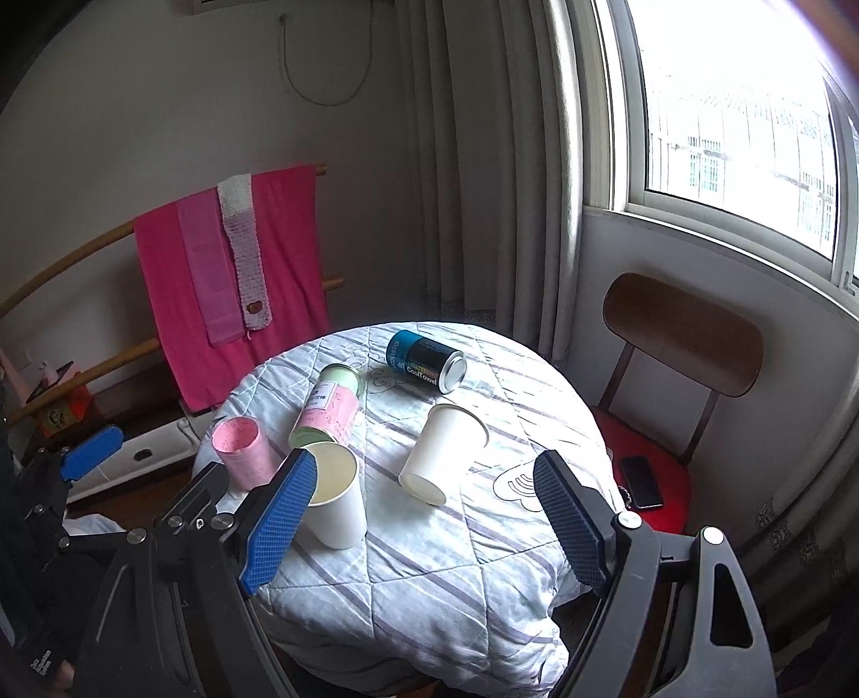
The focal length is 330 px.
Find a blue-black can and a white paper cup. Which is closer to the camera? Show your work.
Blue-black can: pixel (428, 360), depth: about 45.3 cm
White paper cup: pixel (455, 435), depth: about 31.3 cm
Depths: 31.3 < 45.3
Closer to the camera: white paper cup
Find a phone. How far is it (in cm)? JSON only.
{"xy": [642, 486], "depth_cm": 56.7}
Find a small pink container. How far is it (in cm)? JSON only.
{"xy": [240, 442], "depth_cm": 32.7}
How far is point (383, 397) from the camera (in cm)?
46.5
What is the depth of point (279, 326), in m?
1.155
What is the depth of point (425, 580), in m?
0.240
